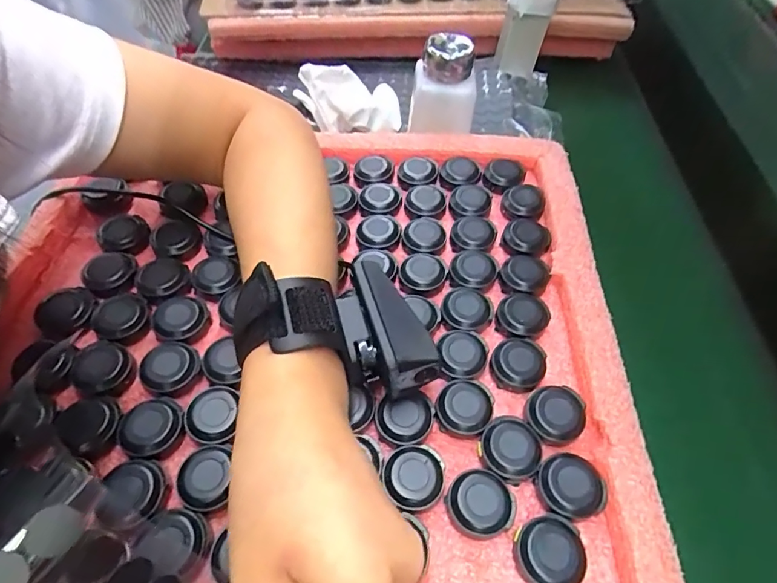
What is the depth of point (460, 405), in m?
0.239
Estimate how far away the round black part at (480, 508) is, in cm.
21.7
